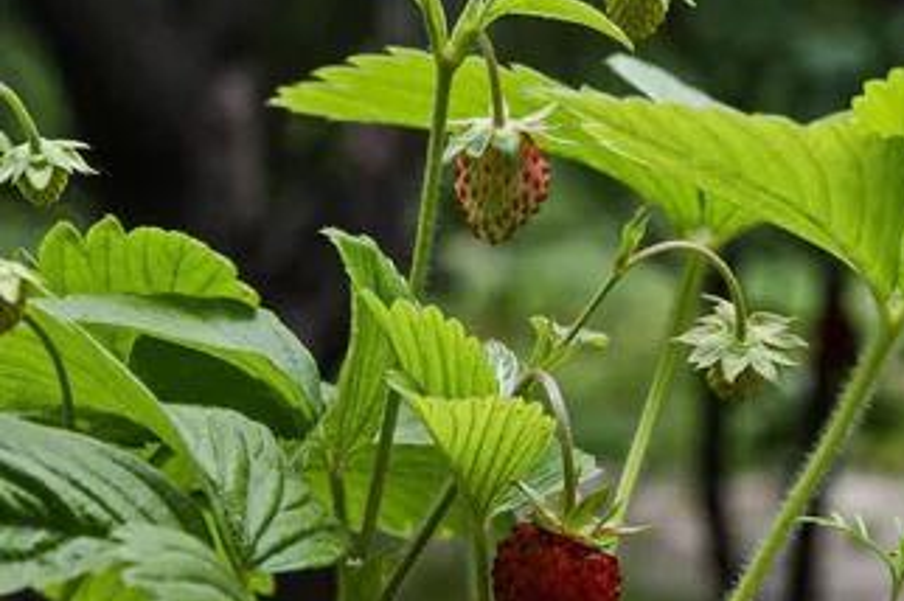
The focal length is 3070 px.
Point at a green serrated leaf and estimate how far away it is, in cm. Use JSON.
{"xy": [784, 175], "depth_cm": 29.8}
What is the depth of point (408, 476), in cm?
35.9
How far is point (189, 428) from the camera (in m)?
0.312
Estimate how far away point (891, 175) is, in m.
0.298
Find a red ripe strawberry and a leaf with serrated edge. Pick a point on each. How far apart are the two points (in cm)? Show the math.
Red ripe strawberry: pixel (554, 585), depth ≈ 30.6 cm
Leaf with serrated edge: pixel (526, 96), depth ≈ 32.7 cm
Gap across the image ≈ 5.0 cm
Depth gap = 32.7 - 30.6 = 2.1 cm
Distance = √(gap across the image² + depth gap²) = √(5.0² + 2.1²) = 5.4 cm
